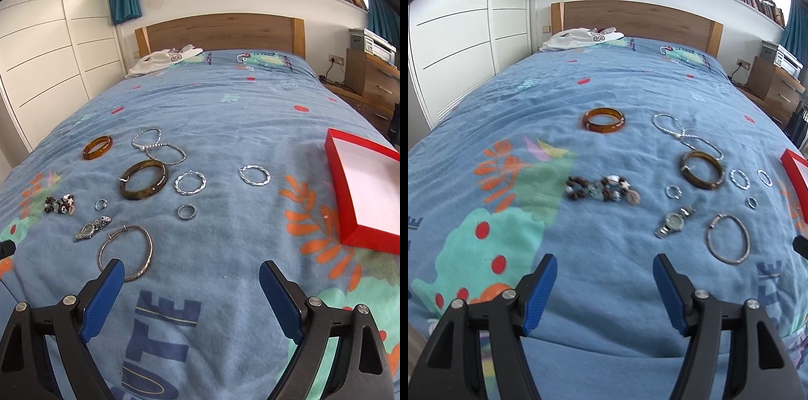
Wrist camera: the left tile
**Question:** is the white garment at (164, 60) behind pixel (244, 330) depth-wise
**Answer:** yes

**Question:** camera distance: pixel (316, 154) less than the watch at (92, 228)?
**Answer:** no

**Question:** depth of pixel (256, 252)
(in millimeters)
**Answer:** Roughly 173mm from the viewpoint.

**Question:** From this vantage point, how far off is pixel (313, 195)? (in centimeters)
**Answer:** The camera is 20.9cm from pixel (313, 195).

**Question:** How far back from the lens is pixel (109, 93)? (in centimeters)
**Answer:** The camera is 87.8cm from pixel (109, 93).

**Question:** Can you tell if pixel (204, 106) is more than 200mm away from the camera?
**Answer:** yes

